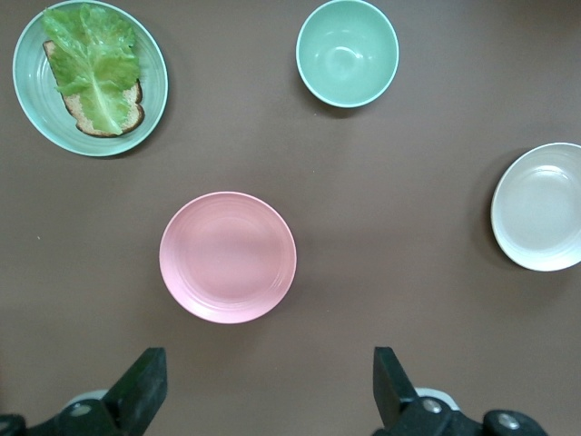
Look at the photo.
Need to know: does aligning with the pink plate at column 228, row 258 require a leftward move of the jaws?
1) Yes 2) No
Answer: 1)
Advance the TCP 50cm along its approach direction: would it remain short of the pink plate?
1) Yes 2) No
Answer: 2)
